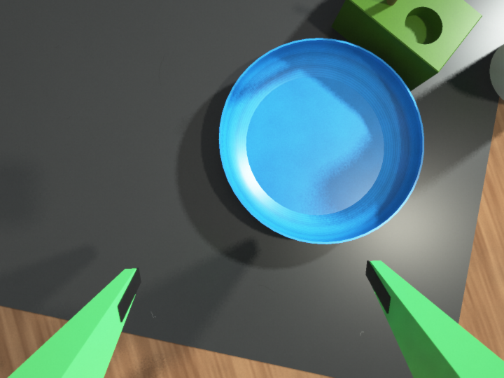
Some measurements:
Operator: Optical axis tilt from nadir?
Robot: 5°
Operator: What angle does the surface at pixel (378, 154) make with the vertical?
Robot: 90°
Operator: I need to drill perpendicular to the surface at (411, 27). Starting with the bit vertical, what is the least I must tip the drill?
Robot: 0°
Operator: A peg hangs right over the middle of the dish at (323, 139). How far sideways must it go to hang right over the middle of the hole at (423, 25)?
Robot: 84 millimeters
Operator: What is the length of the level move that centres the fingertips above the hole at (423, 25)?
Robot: 163 millimeters
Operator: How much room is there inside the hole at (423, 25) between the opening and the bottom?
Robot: 9 millimeters
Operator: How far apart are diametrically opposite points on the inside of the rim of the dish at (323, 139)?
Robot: 117 millimeters
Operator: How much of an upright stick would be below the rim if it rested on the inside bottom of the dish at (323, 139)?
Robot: 18 millimeters
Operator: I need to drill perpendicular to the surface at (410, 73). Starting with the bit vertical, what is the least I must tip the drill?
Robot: 90°
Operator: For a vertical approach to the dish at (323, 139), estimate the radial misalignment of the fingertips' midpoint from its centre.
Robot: 79 millimeters
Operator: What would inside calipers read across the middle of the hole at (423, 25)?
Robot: 22 millimeters
